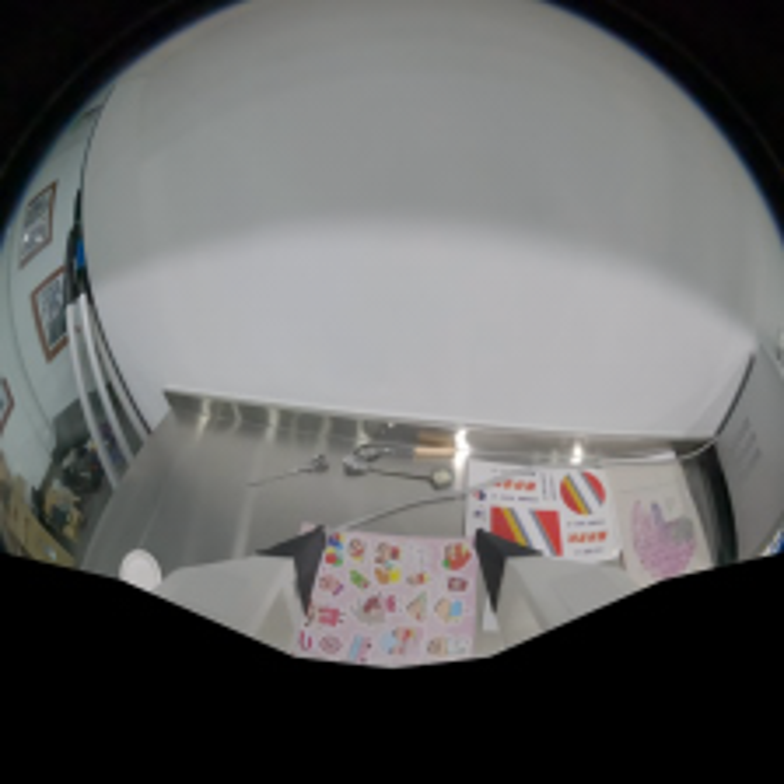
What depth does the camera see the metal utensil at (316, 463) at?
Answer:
41.7 centimeters
